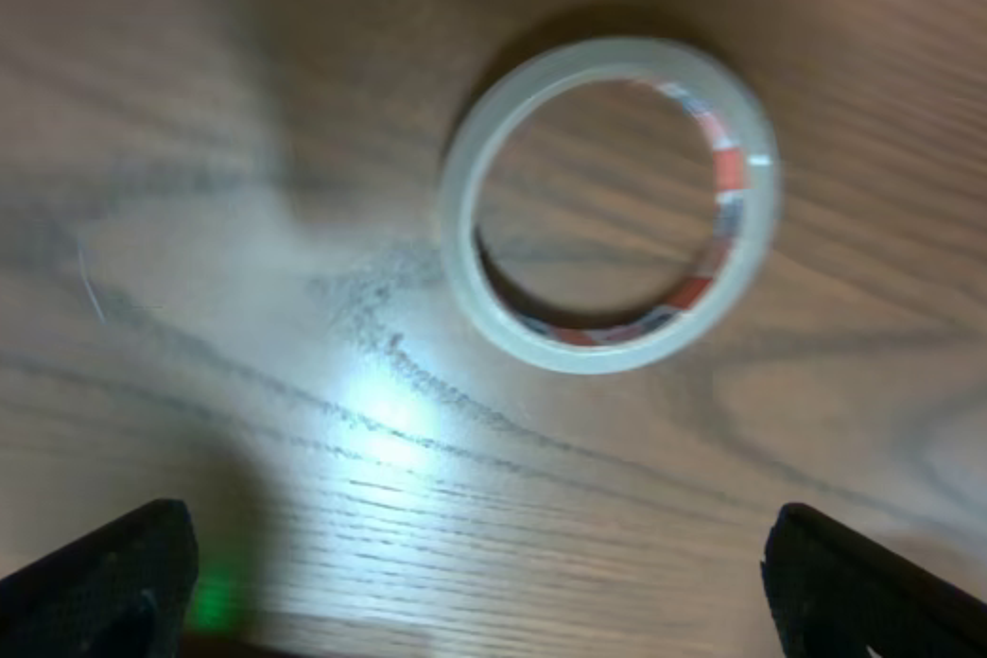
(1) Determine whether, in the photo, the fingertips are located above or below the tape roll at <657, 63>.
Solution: below
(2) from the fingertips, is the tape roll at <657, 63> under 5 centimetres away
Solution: no
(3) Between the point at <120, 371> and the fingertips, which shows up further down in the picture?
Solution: the fingertips
